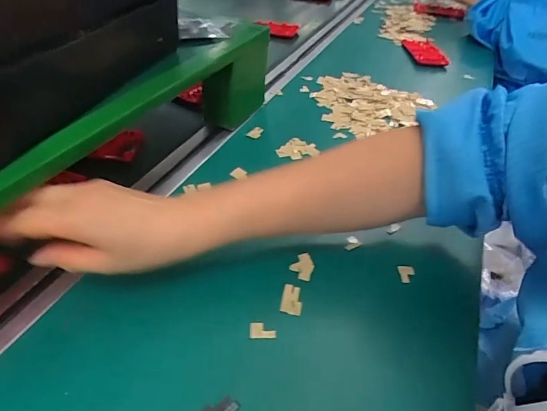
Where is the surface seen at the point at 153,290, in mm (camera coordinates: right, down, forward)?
(-97, 69, 330)

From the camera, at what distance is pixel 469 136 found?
295mm

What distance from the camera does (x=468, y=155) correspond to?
0.974 ft

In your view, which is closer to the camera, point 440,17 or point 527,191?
point 527,191

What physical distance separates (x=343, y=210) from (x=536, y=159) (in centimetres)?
13.5

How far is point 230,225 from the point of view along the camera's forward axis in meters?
0.304

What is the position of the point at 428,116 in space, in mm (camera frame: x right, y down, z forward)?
(123, -71, 324)

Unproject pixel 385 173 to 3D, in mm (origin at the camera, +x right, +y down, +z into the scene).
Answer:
(89, -26, 324)

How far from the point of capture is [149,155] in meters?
0.627

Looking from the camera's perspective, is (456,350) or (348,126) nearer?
(456,350)

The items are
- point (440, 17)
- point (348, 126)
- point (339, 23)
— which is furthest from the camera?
point (440, 17)

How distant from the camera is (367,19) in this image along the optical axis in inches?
35.37

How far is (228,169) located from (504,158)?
0.271 metres

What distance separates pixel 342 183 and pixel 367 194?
0.074 ft

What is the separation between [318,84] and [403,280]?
0.376 metres

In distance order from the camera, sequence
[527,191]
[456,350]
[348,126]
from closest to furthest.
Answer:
[527,191], [456,350], [348,126]

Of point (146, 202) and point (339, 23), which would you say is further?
point (339, 23)

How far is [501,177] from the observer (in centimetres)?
28.8

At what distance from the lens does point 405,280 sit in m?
0.357

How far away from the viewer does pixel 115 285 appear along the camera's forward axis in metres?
0.322

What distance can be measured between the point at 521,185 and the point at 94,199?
0.288 metres

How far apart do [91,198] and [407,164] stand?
23.5 cm

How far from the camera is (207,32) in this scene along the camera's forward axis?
469 mm
